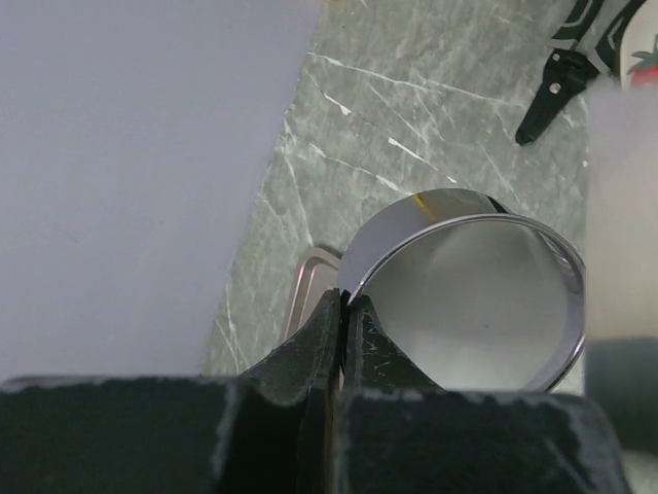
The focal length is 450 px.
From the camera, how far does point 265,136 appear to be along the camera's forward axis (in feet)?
1.873

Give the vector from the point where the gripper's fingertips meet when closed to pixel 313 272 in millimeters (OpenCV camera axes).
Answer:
(-26, 12, 400)

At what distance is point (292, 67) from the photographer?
532 millimetres

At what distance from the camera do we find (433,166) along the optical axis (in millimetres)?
422

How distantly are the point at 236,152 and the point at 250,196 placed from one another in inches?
2.84

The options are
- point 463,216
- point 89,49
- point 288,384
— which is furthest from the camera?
point 89,49

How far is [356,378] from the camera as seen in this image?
3.07 inches

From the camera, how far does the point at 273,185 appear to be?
590 mm

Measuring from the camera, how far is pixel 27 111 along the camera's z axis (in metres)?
0.406

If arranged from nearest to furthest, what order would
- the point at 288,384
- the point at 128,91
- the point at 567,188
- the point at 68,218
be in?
1. the point at 288,384
2. the point at 567,188
3. the point at 128,91
4. the point at 68,218

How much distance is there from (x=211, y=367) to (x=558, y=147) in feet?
2.006

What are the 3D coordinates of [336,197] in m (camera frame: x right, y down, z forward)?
(0.010, -0.058, 0.515)

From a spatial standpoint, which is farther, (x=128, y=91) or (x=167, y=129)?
(x=167, y=129)

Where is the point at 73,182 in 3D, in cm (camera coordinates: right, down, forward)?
(-25.4, -6.4, 46.7)

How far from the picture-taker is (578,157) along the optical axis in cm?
33.1

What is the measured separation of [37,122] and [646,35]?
496mm

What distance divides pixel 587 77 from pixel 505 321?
0.881 feet

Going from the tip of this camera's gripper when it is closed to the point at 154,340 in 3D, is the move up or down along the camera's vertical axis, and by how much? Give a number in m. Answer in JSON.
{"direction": "down", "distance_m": 0.118}

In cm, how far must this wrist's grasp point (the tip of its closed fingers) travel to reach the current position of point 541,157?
27.8

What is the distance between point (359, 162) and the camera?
487 millimetres

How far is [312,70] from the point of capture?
0.526 m

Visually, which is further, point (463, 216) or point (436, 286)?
point (436, 286)

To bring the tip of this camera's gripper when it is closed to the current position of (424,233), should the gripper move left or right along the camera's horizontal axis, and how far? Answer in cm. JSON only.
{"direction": "right", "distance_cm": 1.8}

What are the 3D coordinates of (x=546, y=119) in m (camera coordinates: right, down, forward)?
(0.174, -0.102, 0.339)

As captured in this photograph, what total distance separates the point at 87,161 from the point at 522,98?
0.416 m

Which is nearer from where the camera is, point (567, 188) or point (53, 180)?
point (567, 188)

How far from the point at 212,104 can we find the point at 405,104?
21.5cm
